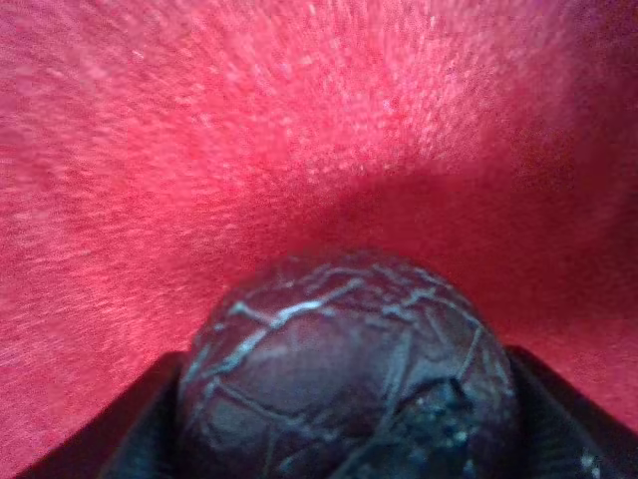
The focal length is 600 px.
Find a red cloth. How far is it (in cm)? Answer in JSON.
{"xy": [189, 140], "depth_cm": 13.9}
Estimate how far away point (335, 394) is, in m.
0.08
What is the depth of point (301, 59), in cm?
13.3
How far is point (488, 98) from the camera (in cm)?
13.6
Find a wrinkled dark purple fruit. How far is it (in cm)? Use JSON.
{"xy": [349, 366], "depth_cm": 8.4}
